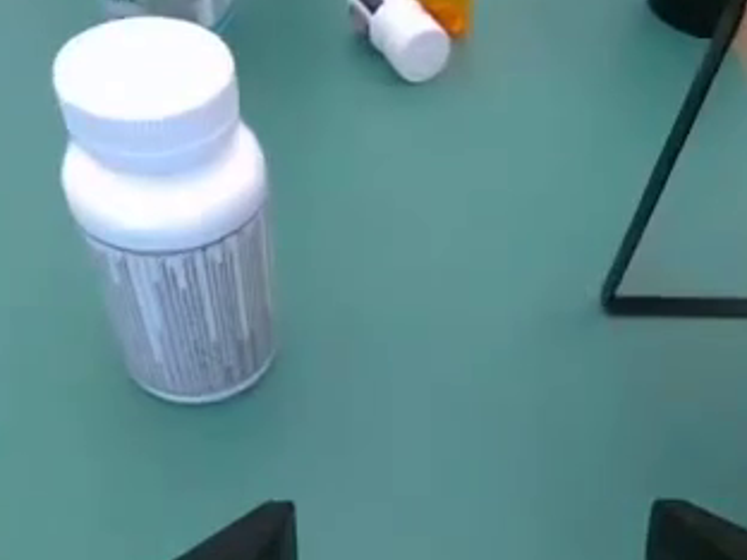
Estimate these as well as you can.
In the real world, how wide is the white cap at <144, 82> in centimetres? around 4.9 centimeters
